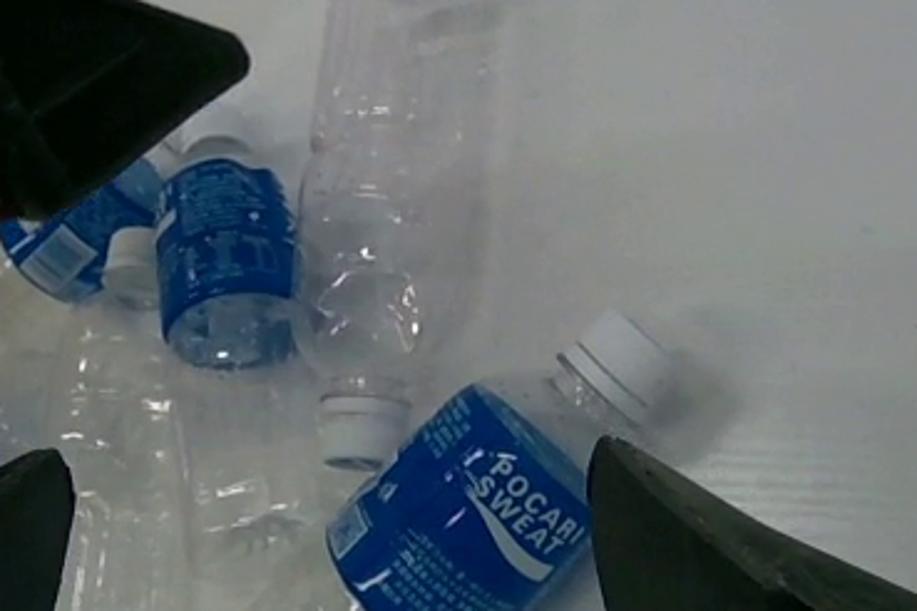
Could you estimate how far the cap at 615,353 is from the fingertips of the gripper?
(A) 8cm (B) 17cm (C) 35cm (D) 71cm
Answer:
B
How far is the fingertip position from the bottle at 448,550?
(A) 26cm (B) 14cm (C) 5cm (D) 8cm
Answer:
B
